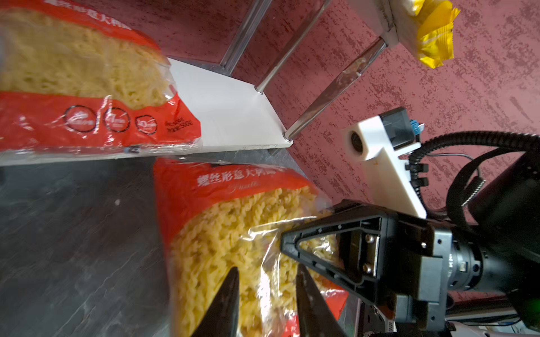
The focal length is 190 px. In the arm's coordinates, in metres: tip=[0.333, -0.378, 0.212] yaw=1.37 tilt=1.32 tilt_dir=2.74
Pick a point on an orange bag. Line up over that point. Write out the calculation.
Orange bag: at (89, 95)
Spot straight below the gripper: (157, 329)
Error right in the image ≈ -0.143 m
Error up in the image ≈ 0.138 m
Image right, in the arm's axes = (cos(yaw), sin(yaw)) = (cos(1.37), sin(1.37)) = (0.199, 0.980)
Image up, in the arm's axes = (-sin(yaw), cos(yaw)) = (-0.980, 0.199)
Move = error right * image right + error up * image up = -0.143 * (0.199, 0.980) + 0.138 * (-0.980, 0.199) = (-0.164, -0.113) m
New position = tip + move = (0.333, -0.378) + (-0.164, -0.113) = (0.169, -0.491) m
Length of the move = sqrt((-0.164)^2 + (-0.113)^2) = 0.199 m
Lined up already (within 0.02 m)? 0.199 >= 0.02, so no
